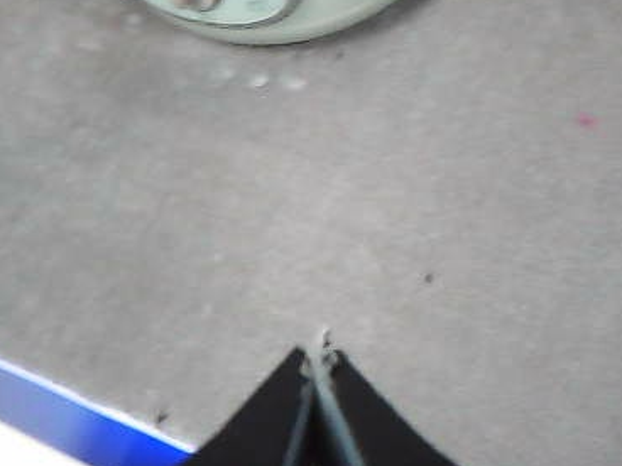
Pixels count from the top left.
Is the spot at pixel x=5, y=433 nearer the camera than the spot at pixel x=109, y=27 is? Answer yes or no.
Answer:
yes
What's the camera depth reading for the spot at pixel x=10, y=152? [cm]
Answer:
49.6 cm
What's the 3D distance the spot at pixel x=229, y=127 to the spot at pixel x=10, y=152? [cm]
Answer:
14.4 cm
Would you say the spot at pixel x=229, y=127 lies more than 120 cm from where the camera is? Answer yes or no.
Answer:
no
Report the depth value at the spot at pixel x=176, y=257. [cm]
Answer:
44.6 cm
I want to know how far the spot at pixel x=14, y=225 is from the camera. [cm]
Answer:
47.3 cm
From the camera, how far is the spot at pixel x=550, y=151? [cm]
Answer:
43.4 cm
